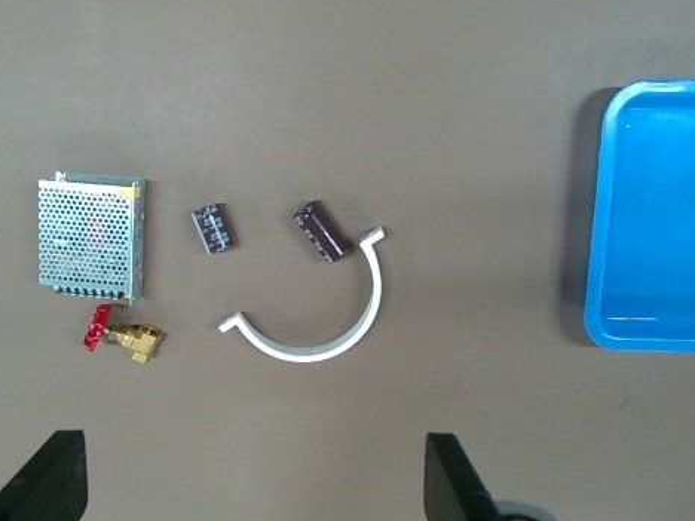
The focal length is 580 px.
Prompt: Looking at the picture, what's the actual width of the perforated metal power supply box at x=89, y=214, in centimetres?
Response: 10.7 cm

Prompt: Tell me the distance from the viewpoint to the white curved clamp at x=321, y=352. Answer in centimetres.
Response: 61.0 cm

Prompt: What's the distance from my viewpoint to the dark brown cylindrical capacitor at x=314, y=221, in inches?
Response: 22.9 in

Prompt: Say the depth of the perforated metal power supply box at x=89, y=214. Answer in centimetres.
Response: 58.0 cm

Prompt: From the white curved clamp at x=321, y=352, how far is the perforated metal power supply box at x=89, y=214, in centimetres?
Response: 27.8 cm

